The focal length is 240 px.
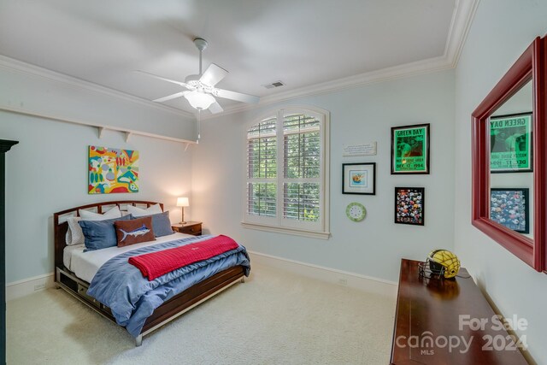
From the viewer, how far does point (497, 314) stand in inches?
49.8

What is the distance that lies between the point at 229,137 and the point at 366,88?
2.40 meters

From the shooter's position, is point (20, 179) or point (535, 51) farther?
point (20, 179)

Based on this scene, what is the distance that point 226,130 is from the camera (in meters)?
4.39

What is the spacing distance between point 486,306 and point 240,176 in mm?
3467

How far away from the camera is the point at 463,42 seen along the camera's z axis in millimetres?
2113

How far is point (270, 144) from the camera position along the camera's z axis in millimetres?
3883

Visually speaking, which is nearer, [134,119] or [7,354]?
[7,354]

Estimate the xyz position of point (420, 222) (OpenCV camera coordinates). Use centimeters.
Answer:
(169, 46, 276)

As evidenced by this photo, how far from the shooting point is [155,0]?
1802 mm

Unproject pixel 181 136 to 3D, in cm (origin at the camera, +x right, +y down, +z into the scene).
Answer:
(-179, -90, 466)

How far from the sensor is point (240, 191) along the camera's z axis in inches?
166

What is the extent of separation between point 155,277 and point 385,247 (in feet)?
8.51

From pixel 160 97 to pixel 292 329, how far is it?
3794 millimetres

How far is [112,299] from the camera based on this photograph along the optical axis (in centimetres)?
206

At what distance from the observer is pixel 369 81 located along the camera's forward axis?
3043mm

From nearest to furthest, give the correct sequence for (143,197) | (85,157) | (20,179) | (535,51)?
1. (535,51)
2. (20,179)
3. (85,157)
4. (143,197)

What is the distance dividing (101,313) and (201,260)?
104 centimetres

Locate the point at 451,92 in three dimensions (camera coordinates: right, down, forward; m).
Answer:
(1.95, -0.98, 2.61)

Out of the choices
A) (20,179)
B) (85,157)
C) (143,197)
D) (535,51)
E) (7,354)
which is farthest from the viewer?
(143,197)

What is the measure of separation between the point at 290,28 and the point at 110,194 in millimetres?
3482

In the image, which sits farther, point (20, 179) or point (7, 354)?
point (20, 179)

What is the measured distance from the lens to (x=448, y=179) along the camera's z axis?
262cm
